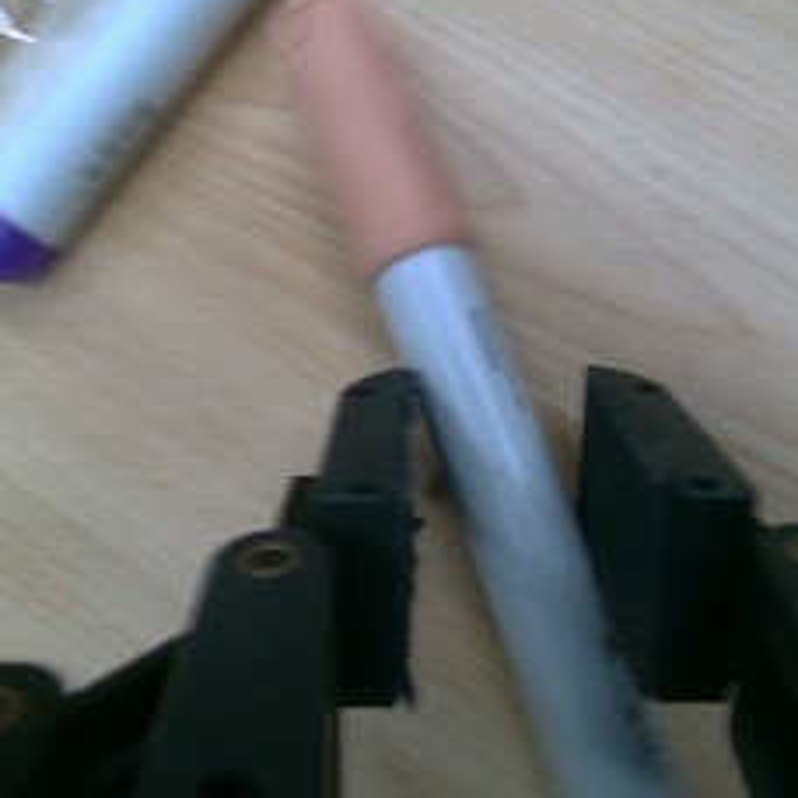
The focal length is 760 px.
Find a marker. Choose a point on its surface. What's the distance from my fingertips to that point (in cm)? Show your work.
Where the fingertips would meet: pixel (492, 422), depth ≈ 11.2 cm
Marker: pixel (390, 183), depth ≈ 11.4 cm
Forward = object depth − fingertip depth = 11.4 − 11.2 = 0.2 cm
Right of the fingertips ≈ -1.5 cm
Down from the fingertips ≈ -3.6 cm
Distance = √(forward² + right² + down²) = √(0.2² + (-1.5)² + (-3.6)²) = 3.9 cm
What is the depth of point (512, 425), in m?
0.09
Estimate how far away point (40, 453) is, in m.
0.12
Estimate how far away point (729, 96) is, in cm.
12.1
